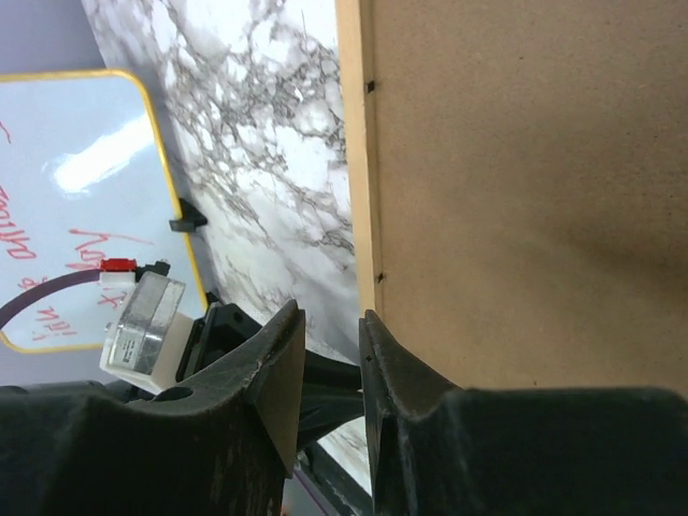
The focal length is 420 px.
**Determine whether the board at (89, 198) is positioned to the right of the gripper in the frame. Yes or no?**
no

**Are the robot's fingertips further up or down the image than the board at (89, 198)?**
In the image, the robot's fingertips appear further down.

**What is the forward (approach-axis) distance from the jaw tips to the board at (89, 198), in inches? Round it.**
Around 11 inches forward.

